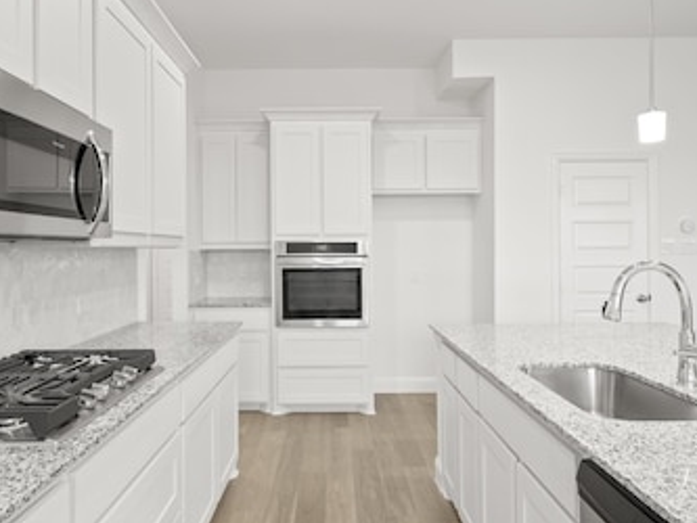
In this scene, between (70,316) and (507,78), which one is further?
(507,78)

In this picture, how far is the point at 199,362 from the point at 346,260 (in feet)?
7.72

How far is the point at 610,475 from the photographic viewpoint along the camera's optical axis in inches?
44.8

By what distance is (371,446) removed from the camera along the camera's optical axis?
3.76m

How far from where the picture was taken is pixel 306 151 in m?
4.43

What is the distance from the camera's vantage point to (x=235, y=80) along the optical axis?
4959 mm

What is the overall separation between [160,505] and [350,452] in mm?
2042

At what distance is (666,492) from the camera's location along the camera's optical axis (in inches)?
38.4

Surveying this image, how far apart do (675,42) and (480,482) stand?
398cm

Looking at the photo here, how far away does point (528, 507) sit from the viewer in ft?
5.29

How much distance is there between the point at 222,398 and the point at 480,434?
129cm

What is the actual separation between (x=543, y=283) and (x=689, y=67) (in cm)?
203

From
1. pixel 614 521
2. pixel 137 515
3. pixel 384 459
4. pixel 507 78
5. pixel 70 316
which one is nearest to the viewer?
pixel 614 521

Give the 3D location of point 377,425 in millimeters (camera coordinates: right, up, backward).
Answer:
(204, -1231, -4215)

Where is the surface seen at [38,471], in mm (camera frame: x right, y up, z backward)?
(-593, -399, -1040)

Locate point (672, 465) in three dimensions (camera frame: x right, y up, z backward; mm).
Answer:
(611, -386, -1090)

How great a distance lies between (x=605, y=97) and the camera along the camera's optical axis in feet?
14.4

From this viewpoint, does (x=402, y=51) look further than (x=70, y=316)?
Yes

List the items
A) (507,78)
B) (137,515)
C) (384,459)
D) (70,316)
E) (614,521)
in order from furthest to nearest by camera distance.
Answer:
(507,78) → (384,459) → (70,316) → (137,515) → (614,521)

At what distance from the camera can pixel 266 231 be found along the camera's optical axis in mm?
4731

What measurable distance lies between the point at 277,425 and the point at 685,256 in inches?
135

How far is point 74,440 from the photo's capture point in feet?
3.93

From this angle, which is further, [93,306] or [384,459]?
[384,459]
